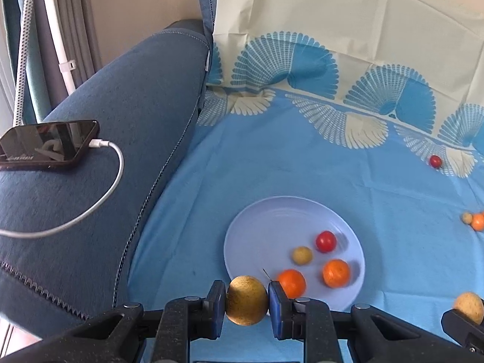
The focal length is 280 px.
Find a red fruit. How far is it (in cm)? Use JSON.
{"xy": [326, 241], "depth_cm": 38.4}
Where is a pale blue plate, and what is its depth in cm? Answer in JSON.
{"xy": [256, 217], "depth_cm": 40.6}
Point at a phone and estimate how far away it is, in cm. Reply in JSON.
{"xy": [43, 146], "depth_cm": 24.2}
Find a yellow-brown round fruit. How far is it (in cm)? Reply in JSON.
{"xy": [246, 308], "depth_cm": 12.7}
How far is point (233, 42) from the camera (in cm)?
53.4
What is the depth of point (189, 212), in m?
0.422
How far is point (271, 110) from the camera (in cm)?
58.1
